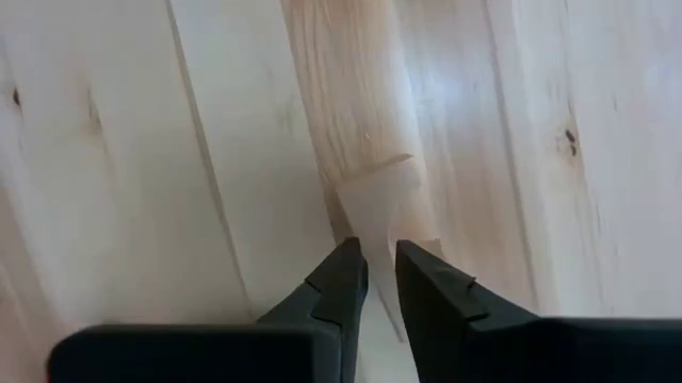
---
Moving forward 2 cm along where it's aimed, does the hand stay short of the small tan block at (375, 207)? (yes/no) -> Yes
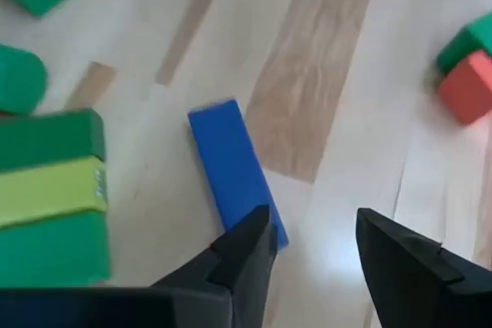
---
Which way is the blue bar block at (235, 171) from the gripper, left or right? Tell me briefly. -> Confirmed: left.
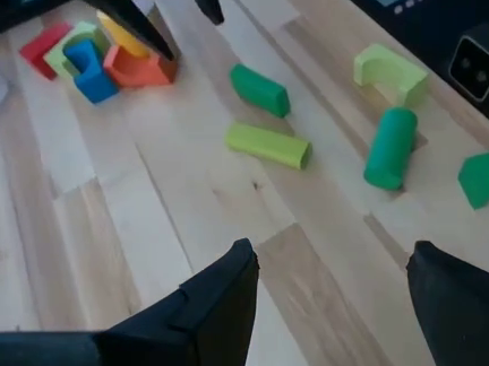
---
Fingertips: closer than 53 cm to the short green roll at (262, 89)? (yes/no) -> Yes
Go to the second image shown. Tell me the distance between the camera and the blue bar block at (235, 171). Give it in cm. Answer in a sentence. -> It's 14.9 cm away.
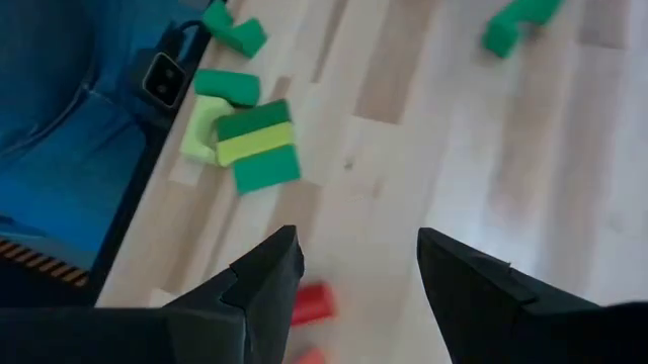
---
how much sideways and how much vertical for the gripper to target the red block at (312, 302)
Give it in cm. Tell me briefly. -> Just 2.4 cm left and 11.9 cm down.
